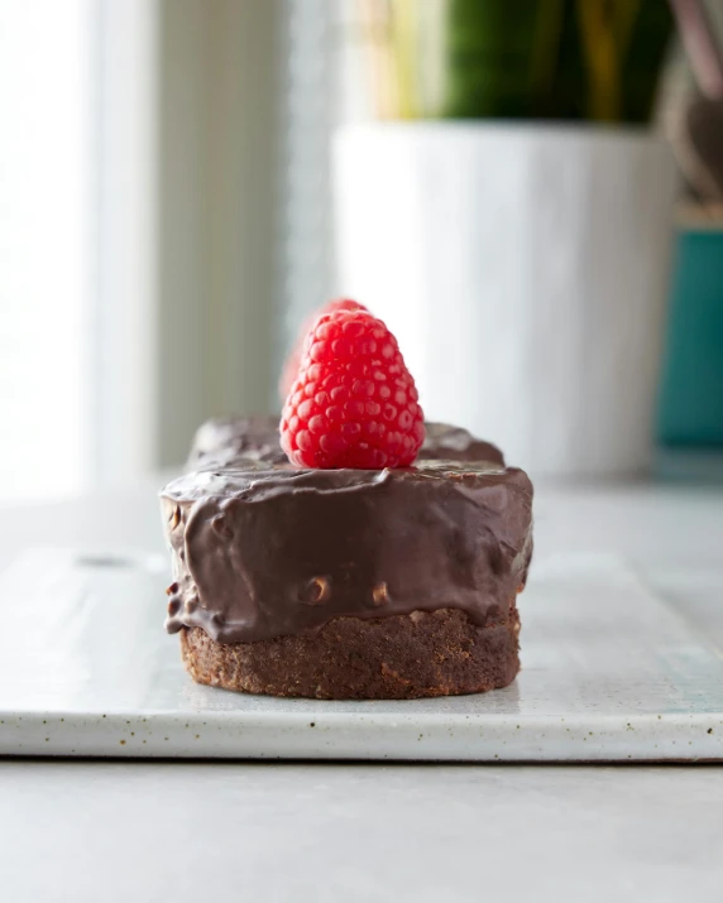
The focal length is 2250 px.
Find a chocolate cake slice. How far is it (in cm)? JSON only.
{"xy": [349, 577], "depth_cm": 32.5}
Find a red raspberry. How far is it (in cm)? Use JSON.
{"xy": [352, 398], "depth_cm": 33.5}
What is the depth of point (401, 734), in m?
0.308
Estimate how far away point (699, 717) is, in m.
0.314
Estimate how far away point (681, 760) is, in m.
0.312
